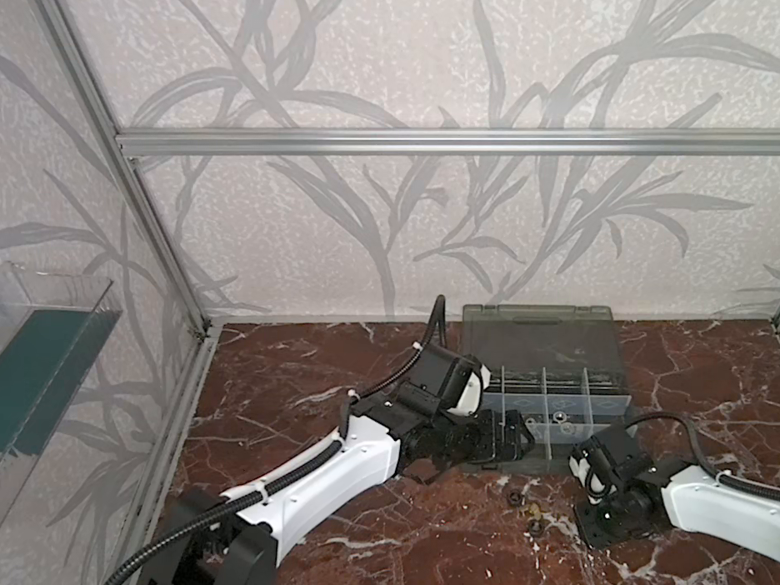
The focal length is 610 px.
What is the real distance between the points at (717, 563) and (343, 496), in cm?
62.2
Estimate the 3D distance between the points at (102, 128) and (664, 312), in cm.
105.7
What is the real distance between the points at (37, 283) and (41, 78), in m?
0.284
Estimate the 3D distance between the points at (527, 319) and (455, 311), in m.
0.150
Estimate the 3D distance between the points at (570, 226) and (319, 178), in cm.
45.2
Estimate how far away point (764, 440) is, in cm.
106.3
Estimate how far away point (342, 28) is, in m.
0.863
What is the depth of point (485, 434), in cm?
77.9
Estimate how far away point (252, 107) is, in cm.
94.4
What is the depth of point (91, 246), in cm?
94.0
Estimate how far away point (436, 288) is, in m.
1.218
